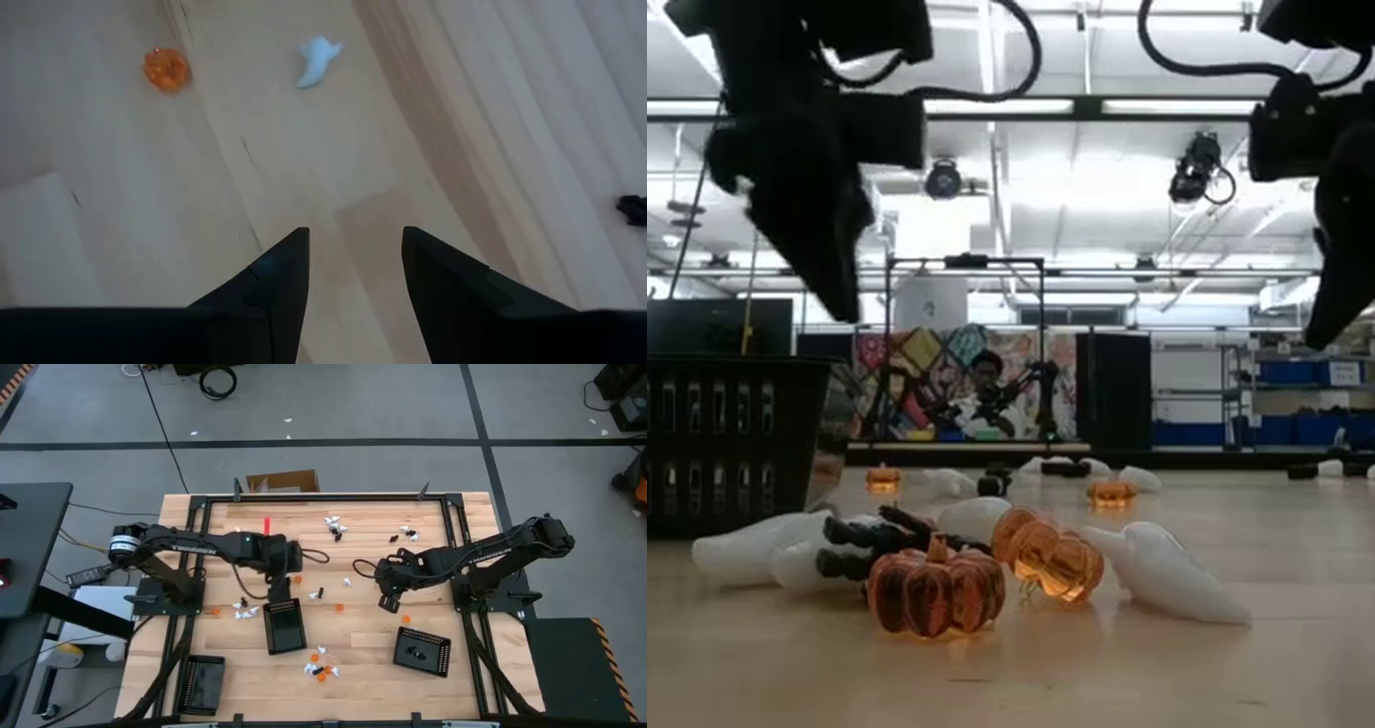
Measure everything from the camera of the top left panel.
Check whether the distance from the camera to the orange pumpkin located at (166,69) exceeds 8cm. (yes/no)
yes

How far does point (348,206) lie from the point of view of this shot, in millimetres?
202mm

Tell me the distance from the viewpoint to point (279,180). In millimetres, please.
200mm

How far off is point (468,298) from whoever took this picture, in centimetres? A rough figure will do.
7cm

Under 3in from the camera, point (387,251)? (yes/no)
no

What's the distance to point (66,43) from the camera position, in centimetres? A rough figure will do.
20cm

